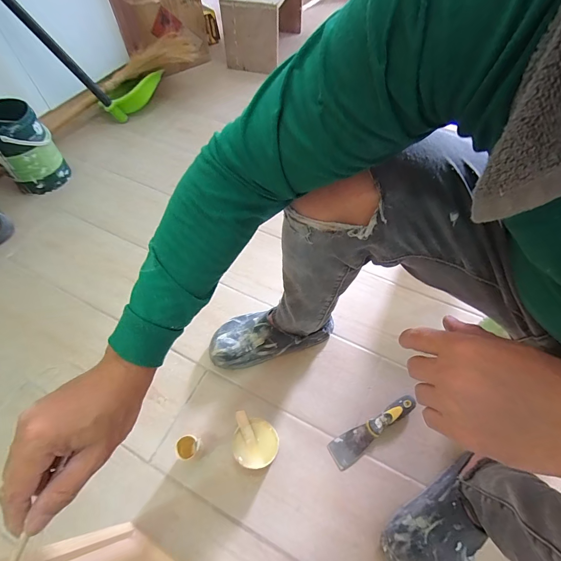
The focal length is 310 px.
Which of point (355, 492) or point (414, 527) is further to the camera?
point (355, 492)

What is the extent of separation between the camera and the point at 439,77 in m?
0.175

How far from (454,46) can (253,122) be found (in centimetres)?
16.3

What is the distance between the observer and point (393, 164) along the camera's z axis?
0.939 ft

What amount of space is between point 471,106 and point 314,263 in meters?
0.265

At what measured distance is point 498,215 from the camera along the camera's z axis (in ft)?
0.590

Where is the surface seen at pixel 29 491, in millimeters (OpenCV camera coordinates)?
(-196, 165, 246)

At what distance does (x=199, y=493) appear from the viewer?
1.851ft

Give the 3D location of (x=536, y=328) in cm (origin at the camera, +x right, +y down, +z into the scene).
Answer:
(28.7, 5.3, 35.2)

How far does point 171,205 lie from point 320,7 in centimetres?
171.4

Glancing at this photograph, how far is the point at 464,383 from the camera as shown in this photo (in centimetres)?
22.1

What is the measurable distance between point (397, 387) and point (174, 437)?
46.0 centimetres

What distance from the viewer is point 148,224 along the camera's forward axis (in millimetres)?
869

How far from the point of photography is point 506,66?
15.7 cm

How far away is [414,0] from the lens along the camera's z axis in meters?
0.164

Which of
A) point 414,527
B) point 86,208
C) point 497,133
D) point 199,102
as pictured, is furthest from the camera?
point 199,102

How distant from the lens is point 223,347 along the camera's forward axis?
65.7 centimetres

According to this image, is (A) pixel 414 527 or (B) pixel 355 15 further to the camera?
(A) pixel 414 527

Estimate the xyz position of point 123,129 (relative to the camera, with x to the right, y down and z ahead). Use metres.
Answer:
(-0.532, -0.515, 1.069)

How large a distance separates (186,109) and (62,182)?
49.2 cm

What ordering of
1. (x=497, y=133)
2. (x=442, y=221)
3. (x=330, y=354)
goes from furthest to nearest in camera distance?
(x=330, y=354)
(x=442, y=221)
(x=497, y=133)

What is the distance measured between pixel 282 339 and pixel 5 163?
851 millimetres

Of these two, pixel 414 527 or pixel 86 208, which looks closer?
pixel 414 527
